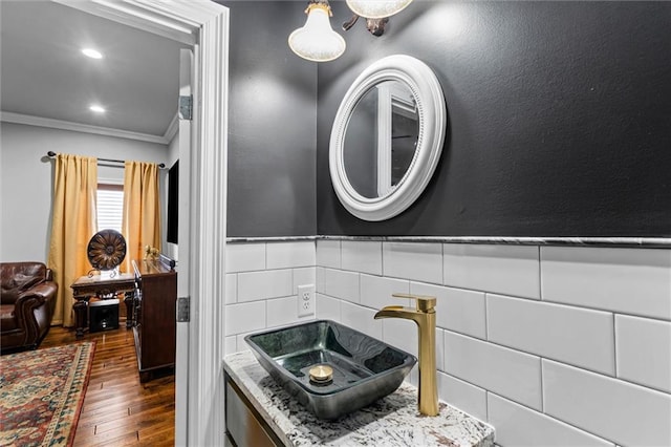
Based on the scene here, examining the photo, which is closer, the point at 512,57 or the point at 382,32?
the point at 512,57

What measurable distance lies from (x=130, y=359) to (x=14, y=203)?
8.40ft

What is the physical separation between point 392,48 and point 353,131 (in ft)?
0.92

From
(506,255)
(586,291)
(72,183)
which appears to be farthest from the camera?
(72,183)

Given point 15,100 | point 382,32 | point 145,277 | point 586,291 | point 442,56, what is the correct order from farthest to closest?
1. point 15,100
2. point 145,277
3. point 382,32
4. point 442,56
5. point 586,291

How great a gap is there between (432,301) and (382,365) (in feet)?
0.90

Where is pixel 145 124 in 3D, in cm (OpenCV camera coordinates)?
(-241, -125, 378)

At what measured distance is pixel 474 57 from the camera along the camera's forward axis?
72cm

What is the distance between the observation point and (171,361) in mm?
2463

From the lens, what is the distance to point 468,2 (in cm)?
73

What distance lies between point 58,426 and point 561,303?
104 inches

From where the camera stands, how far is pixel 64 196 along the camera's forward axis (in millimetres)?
3689

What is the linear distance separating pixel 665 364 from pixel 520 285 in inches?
8.6

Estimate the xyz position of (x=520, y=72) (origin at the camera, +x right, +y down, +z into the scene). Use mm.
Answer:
(392, -319, 633)

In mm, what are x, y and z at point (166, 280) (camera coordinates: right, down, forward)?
(-1373, 463, 2422)

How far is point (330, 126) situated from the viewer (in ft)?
3.82

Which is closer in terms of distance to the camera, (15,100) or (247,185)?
(247,185)

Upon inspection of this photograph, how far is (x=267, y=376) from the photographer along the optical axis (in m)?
0.86

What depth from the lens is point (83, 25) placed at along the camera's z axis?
1974mm

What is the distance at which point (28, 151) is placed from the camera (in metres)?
3.59

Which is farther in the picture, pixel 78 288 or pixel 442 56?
pixel 78 288

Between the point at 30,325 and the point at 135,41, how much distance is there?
2808mm

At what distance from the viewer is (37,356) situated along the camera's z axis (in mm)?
2732
